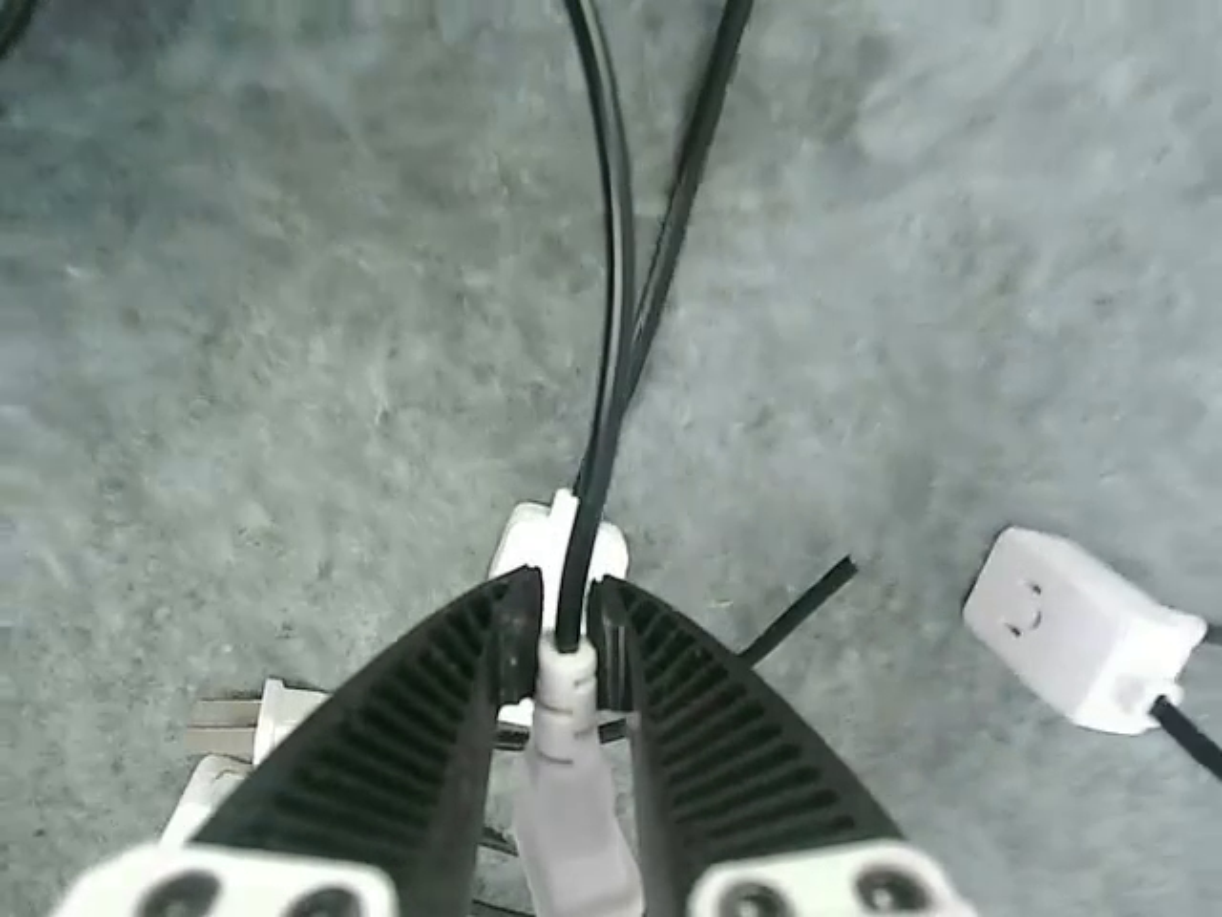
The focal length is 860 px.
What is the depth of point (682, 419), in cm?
20.4
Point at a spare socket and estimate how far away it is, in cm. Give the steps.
Location: (1070, 627)
Edge pixels: (1042, 696), (1116, 573)
Size in pixels = √((1116 − 1042)² + (696 − 573)²) = 144 px
Actual size ≈ 3.4 cm
Distance = focal length × actual size / size in pixels = 860 × 3.4 / 144 = 20.3 cm
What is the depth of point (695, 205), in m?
0.189
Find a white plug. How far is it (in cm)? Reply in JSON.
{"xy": [564, 767], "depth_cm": 12.8}
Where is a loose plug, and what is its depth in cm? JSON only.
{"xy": [245, 723], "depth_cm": 20.9}
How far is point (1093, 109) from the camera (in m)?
0.195
